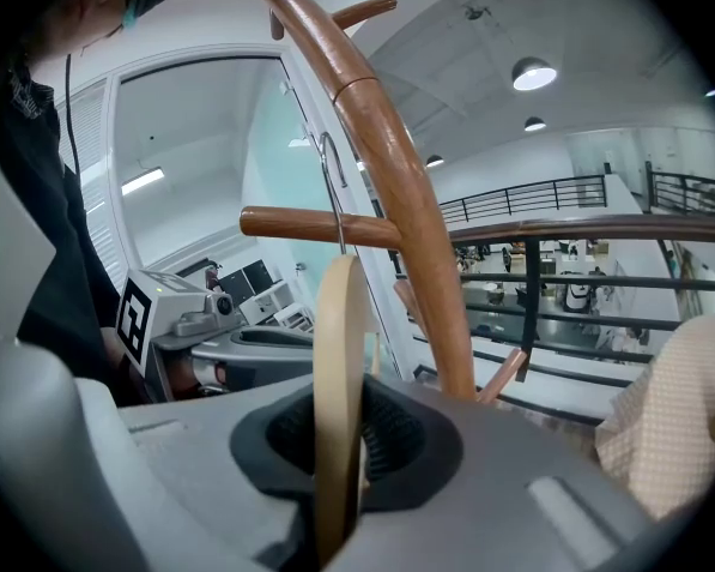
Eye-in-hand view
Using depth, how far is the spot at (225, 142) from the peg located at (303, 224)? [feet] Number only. 13.0
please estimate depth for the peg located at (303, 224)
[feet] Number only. 0.3
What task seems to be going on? A gripper seems to be hanging a wooden hanger on a coat rack or taking it off.
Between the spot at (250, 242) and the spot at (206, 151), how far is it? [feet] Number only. 6.6
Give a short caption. Wooden hanger on a coat rack
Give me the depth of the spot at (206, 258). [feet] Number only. 9.9
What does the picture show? A wrist or gripper camera view of a wooden hanger with a metal hook by a brown wooden coat stand, with a black railing and a bright indoor space behind.
